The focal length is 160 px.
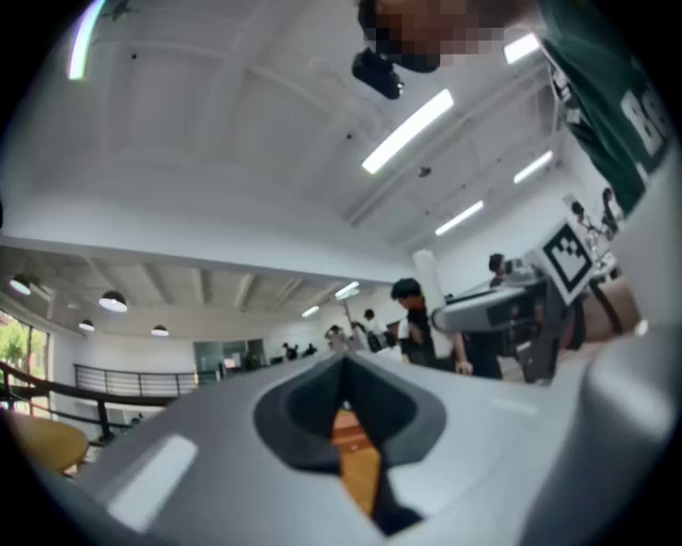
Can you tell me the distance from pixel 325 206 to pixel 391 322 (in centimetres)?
454.7

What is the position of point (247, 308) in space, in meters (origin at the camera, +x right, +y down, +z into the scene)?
(-4.326, 1.669, 6.609)

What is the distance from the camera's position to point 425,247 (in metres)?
5.021

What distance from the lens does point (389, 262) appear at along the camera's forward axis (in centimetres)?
382.0

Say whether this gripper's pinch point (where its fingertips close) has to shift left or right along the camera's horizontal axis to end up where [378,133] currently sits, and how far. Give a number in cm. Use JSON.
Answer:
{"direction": "right", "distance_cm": 49.2}

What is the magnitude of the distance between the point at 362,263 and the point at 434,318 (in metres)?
2.830

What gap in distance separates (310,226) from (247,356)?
274.42 inches

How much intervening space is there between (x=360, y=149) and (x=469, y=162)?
2.424m

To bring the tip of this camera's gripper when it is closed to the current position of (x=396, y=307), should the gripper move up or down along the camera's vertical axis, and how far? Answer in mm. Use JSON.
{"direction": "down", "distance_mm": 1218}

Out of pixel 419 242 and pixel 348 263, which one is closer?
pixel 348 263

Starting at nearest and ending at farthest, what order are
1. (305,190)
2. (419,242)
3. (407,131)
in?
(407,131) → (305,190) → (419,242)

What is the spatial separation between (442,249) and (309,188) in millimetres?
4348

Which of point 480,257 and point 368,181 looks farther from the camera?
point 480,257

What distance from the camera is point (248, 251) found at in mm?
1602

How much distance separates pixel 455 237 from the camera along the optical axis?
14.280 ft

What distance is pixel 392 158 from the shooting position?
7.690 feet

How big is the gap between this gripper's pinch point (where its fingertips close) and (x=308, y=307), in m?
7.497

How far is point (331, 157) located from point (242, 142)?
133.8 centimetres

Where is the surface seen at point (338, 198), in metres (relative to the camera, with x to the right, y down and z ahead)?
(-0.083, -1.430, 2.958)

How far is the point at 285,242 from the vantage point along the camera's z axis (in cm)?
200.7

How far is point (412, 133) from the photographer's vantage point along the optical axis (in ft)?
4.303

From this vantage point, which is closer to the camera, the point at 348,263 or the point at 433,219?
the point at 348,263

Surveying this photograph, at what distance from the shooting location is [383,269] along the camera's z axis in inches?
134.87

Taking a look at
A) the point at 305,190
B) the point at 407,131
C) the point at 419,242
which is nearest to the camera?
the point at 407,131

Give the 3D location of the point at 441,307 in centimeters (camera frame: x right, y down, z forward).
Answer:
(10.7, 3.8, 15.5)

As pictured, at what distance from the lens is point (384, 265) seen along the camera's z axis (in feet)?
11.679

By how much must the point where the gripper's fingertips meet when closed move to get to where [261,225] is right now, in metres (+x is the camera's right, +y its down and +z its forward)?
(-1.043, -0.651, 1.771)
